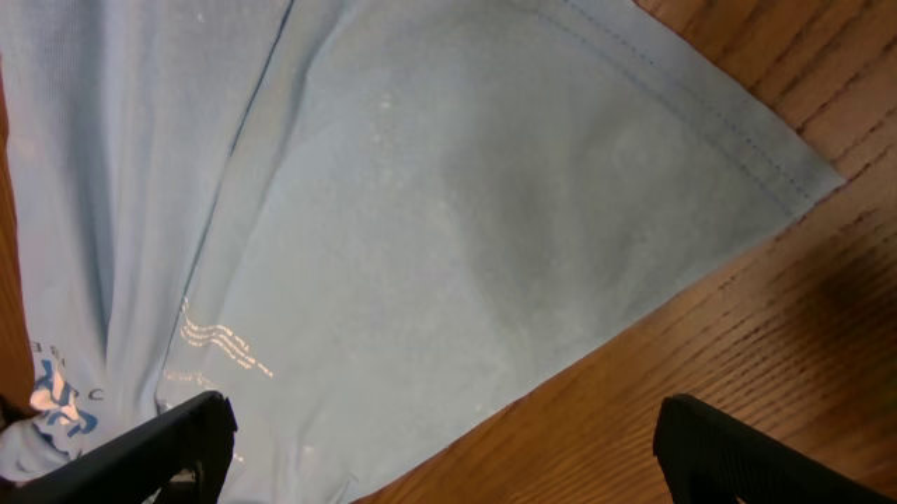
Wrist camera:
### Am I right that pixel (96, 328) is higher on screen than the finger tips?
yes

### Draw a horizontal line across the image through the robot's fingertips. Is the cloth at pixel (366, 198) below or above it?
above

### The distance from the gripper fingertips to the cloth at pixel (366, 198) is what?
11.5 cm

